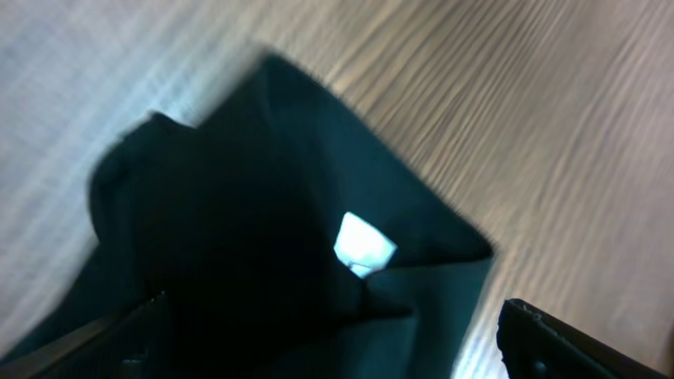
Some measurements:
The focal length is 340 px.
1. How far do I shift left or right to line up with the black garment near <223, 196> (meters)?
0.059 left
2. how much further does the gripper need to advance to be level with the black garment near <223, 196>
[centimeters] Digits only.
8.7
